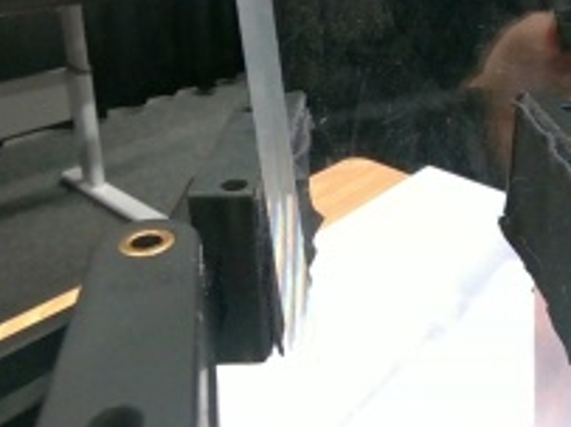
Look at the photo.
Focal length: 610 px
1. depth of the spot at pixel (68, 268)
Looks like 5.5 feet.
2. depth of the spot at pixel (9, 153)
Looks like 7.3 feet.
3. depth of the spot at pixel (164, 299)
Looks like 0.2 feet.
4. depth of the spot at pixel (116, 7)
Looks like 7.6 feet.
